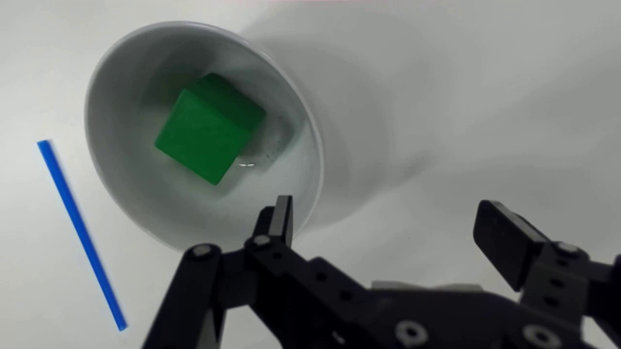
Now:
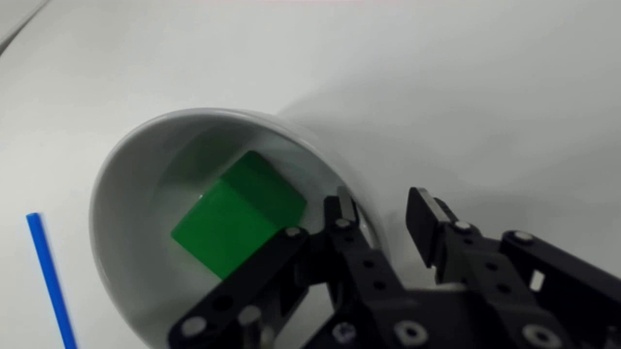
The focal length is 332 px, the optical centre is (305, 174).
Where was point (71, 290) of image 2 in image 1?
[86, 209]
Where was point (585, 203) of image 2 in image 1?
[528, 71]
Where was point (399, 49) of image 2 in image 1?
out of view
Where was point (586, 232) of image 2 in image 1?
[529, 98]
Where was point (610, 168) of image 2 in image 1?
[548, 36]
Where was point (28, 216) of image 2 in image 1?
[38, 143]
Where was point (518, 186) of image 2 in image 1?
[473, 62]
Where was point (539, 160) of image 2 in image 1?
[489, 35]
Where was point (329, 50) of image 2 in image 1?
out of view
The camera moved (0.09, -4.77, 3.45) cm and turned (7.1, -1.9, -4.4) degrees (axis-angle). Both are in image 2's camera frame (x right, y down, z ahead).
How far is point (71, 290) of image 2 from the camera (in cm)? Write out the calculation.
Match in image 1: (86, 209)
Lens distortion: small
Corrected for the turn = (86, 209) rotated by (-7.1, 1.9, 4.4) degrees = (94, 234)
Parallax in y = 234 − 290 = -56 px
Pixels from centre = 234 − 174 = 60 px
Depth = (focal length × move down − pixels from centre × move ahead) ÷ parallax = (332 × (-4.77) − 60 × 3.45) ÷ (-56) = (-1583.64 − 207) ÷ (-56) = -1790.64 ÷ (-56) = 32.0 cm
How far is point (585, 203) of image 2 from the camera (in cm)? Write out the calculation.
Match in image 1: (528, 71)
Lens distortion: small
Corrected for the turn = (528, 71) rotated by (-7.1, 1.9, 4.4) degrees = (544, 130)
Parallax in y = 130 − 203 = -73 px
Pixels from centre = 130 − 174 = -44 px
Depth = (focal length × move down − pixels from centre × move ahead) ÷ parallax = (332 × (-4.77) − (-44) × 3.45) ÷ (-73) = (-1583.64 − (-151.8)) ÷ (-73) = -1431.84 ÷ (-73) = 19.6 cm
